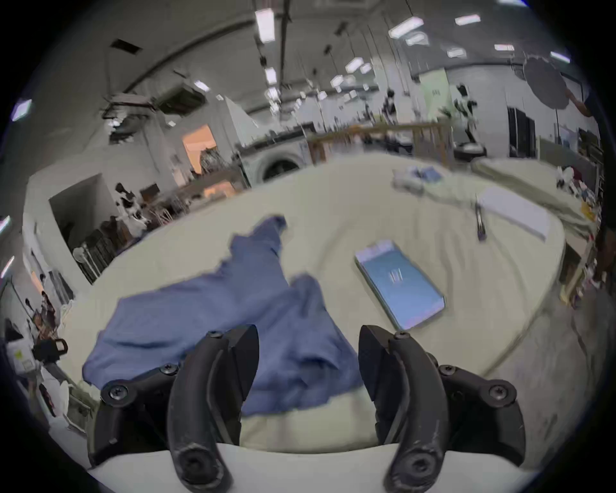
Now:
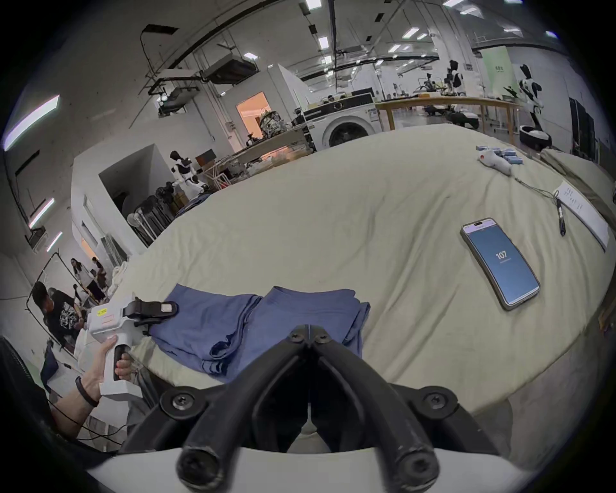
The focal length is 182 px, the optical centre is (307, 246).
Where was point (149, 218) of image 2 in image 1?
[94, 254]
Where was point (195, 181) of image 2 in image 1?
[138, 217]
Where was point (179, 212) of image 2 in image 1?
[121, 249]
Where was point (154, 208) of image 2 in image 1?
[98, 243]
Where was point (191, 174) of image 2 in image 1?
[134, 208]
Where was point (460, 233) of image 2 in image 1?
[354, 259]
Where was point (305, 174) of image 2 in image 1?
[232, 213]
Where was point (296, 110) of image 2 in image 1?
[238, 145]
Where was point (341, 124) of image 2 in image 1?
[275, 160]
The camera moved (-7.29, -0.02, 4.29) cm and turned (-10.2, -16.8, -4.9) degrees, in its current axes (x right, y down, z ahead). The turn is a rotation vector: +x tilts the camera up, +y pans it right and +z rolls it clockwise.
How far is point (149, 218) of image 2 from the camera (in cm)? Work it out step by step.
Same point in image 1: (94, 254)
Lens distortion: too large to triangulate
Depth ≈ 343.5 cm
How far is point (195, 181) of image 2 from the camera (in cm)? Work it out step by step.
Same point in image 1: (138, 217)
Lens distortion: too large to triangulate
Depth ≈ 340.5 cm
